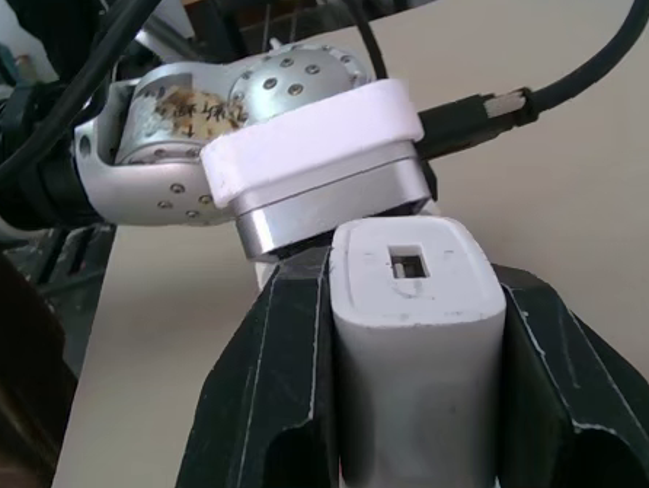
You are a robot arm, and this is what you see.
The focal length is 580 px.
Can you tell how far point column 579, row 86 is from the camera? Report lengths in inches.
5.4 in
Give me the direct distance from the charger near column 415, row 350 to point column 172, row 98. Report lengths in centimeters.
18.7 cm
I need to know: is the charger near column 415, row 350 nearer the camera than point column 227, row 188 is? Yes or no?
yes
